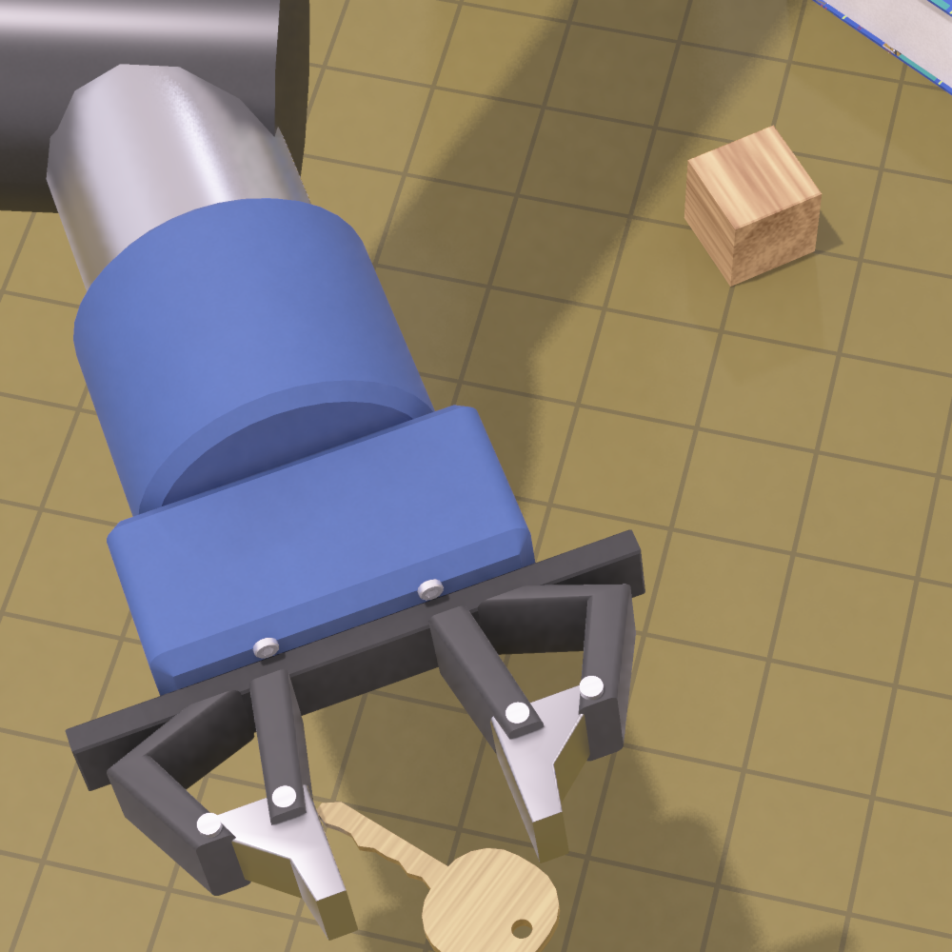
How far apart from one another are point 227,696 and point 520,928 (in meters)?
0.197

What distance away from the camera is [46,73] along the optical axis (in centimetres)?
69.7

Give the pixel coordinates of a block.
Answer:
[752,205]

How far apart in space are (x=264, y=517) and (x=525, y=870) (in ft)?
0.293

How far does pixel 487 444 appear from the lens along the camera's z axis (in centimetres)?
64.5

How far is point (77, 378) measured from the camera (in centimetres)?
89.0

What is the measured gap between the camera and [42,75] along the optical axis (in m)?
0.697

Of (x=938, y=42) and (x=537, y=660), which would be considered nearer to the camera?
(x=537, y=660)

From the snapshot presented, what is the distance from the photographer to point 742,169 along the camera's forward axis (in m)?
0.891

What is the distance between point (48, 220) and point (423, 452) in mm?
306

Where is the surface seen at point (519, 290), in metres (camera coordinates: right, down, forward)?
(0.012, -0.052, 0.904)

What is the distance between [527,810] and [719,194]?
0.319m

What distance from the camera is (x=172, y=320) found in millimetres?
650

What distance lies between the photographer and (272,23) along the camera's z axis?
2.280 feet

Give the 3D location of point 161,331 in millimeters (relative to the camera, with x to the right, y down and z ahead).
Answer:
(-63, -29, 651)

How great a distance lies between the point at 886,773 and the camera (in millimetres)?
820

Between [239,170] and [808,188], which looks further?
[808,188]

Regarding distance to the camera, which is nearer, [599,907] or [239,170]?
[239,170]
